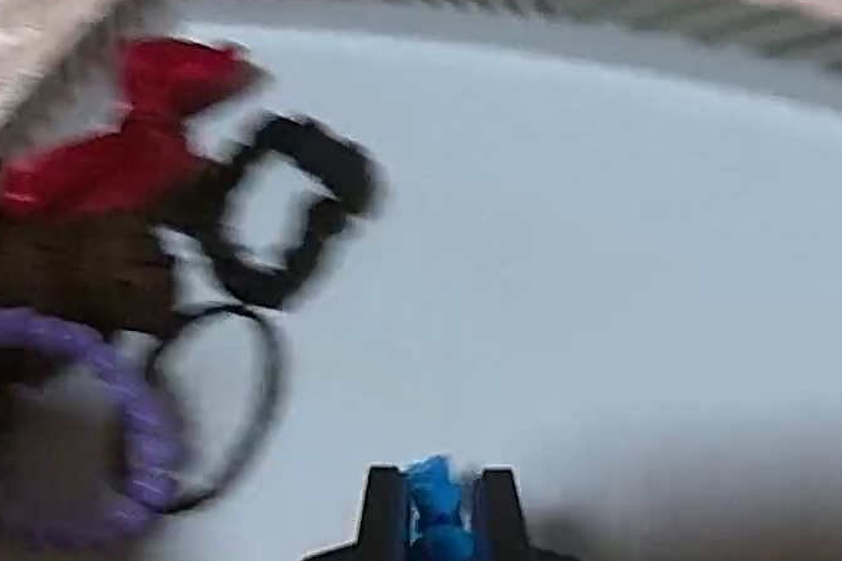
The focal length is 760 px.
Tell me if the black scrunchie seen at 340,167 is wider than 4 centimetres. yep
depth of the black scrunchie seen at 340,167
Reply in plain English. The distance between the lens and the black scrunchie seen at 340,167 is 22.5 centimetres.
